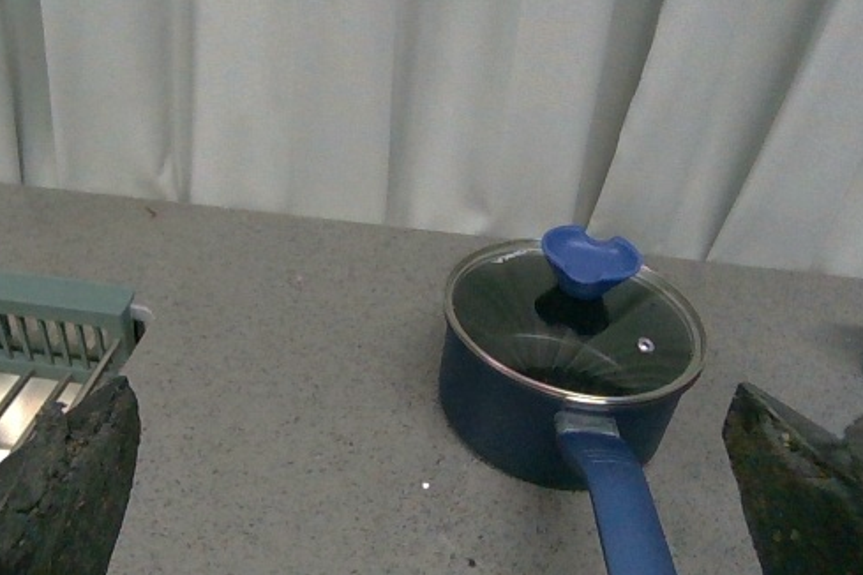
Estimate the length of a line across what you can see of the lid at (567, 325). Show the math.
Real size ≈ 16.1 cm
Edge pixels: (448, 300), (703, 354)
Size in the image = √((703 − 448)² + (354 − 300)²) = 261 px
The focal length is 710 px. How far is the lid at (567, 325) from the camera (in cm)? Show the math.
Depth = focal length × real size ÷ size in the image = 710 × 16.1 ÷ 261 = 43.8 cm
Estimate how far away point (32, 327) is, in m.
0.603
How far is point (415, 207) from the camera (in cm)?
71.1
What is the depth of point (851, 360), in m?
0.577
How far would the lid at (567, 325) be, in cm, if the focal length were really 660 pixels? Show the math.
Depth = focal length × real size ÷ size in the image = 660 × 16.1 ÷ 261 = 40.7 cm
